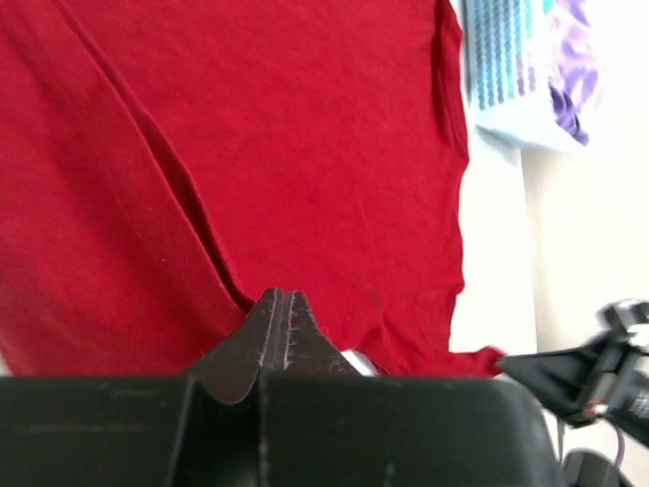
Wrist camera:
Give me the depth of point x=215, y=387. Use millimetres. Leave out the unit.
71
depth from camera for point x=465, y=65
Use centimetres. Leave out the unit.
61.9
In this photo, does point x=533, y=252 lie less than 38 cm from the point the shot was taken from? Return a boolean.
False
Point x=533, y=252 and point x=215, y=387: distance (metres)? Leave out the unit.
0.829
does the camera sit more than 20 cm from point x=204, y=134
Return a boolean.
True
